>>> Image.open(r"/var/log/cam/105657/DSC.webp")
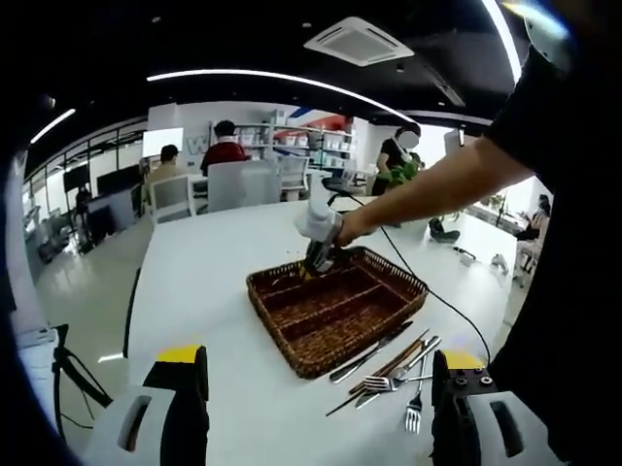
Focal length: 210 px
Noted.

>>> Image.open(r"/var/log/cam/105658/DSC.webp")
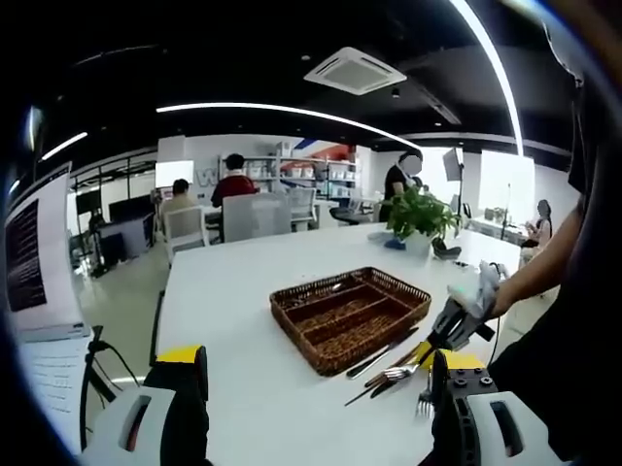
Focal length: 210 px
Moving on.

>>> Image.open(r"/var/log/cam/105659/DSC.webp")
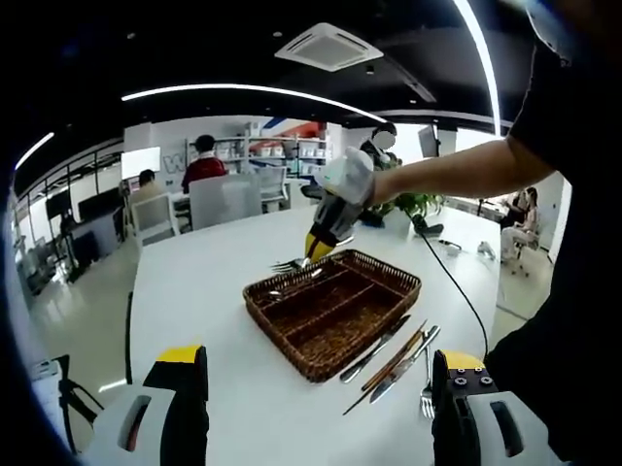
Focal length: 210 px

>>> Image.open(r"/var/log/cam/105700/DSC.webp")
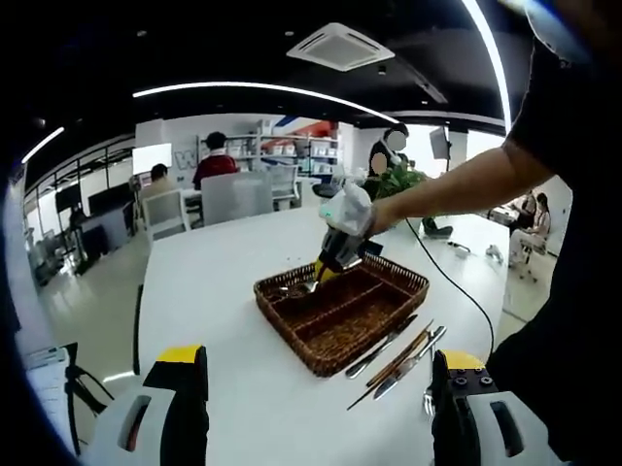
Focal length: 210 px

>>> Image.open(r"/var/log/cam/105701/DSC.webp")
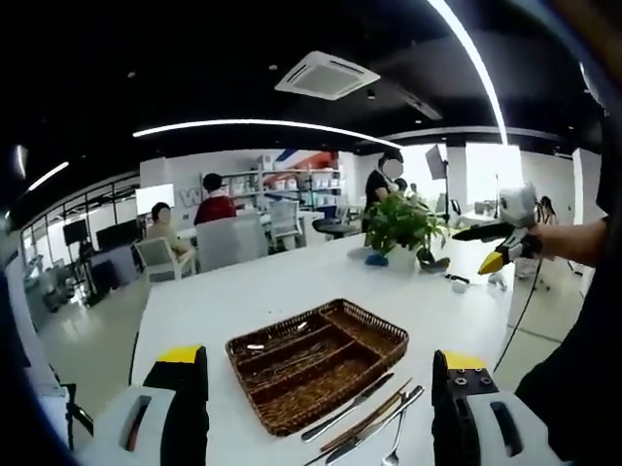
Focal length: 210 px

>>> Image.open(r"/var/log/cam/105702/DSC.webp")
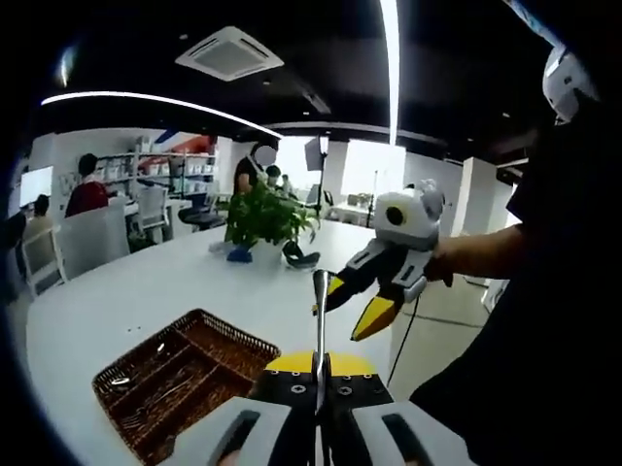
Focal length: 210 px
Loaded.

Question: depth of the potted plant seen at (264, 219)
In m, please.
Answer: 0.702 metres

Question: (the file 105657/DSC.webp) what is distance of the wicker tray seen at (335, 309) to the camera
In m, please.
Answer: 0.375 metres

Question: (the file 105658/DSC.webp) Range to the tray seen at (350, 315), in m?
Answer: 0.424 metres

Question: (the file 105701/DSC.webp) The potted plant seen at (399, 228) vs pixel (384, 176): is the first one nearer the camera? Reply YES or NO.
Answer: YES

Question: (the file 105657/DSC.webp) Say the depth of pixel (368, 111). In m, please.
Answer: 5.083 metres

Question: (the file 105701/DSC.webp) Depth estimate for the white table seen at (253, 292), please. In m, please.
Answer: 0.755 metres

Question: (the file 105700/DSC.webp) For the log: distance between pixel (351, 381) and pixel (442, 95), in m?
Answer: 4.594 metres

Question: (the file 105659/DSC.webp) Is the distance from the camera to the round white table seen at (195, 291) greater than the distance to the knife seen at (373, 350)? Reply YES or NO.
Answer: YES

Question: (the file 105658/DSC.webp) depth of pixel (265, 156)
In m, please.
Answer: 4.915 metres

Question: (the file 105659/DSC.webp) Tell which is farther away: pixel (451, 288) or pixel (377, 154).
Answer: pixel (377, 154)

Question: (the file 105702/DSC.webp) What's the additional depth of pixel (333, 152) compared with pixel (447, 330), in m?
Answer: 3.338 metres

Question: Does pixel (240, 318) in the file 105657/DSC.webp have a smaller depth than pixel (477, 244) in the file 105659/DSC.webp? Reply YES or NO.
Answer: YES

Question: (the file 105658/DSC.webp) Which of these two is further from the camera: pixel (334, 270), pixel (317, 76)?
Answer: pixel (317, 76)

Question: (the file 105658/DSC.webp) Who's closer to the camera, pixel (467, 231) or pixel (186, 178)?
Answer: pixel (467, 231)

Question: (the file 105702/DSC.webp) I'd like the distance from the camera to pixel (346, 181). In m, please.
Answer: 4.958 metres

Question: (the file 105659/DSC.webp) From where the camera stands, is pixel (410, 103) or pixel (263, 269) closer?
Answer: pixel (263, 269)

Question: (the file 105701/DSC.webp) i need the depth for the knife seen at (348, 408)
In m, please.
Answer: 0.287 metres

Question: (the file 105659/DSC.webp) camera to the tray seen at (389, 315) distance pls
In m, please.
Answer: 0.360 metres

